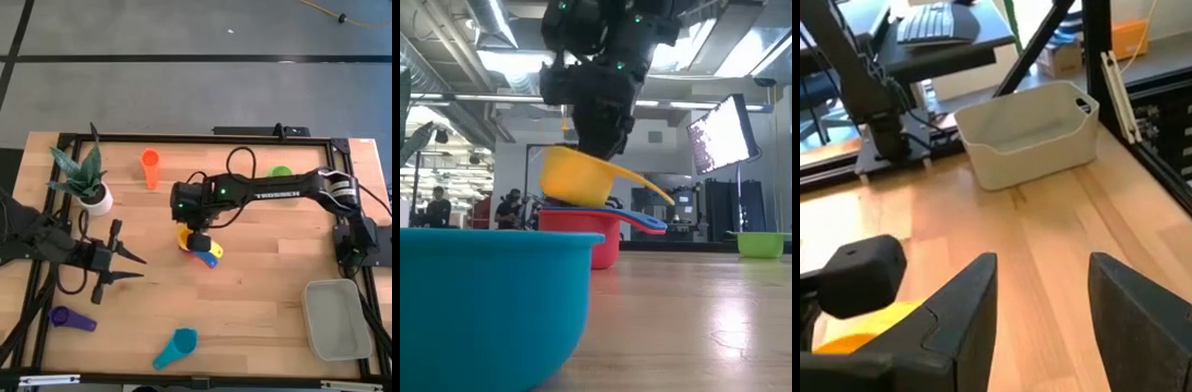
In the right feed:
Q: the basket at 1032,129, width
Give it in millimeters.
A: 189
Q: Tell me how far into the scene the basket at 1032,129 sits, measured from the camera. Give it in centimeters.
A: 68.9
